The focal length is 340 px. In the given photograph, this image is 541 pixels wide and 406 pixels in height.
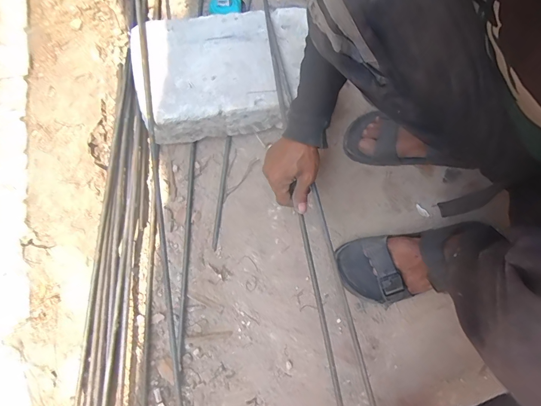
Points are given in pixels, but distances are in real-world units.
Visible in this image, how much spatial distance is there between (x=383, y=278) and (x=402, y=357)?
0.138 m

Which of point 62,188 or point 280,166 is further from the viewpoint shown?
point 62,188

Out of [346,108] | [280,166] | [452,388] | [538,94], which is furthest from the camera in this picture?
[346,108]

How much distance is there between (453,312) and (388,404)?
183 mm

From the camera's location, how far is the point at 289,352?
1.881ft

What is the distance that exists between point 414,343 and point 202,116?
1.697 feet

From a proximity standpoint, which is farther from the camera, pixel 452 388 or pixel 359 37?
pixel 452 388

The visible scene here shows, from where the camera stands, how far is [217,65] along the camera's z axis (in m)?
0.583

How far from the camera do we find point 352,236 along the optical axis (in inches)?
24.11

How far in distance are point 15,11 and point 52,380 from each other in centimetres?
70.0

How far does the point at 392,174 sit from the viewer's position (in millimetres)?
630

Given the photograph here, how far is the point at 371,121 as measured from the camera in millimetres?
632

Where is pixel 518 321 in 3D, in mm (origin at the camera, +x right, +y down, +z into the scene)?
(146, 70, 191)

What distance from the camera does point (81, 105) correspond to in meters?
0.655

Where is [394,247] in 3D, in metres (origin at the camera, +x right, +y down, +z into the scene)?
(0.207, 0.073, 0.553)

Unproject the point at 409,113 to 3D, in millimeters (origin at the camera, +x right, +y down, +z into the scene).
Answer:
(179, -115, 420)

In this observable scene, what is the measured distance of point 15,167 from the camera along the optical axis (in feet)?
2.023

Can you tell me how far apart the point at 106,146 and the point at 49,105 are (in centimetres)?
12.2

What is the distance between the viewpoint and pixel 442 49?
0.330 meters

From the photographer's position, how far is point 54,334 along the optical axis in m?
0.557

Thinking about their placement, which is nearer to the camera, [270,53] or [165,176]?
[270,53]

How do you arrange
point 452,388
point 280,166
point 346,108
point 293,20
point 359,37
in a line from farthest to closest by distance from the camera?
point 346,108
point 293,20
point 452,388
point 280,166
point 359,37

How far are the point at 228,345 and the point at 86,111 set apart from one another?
0.489m
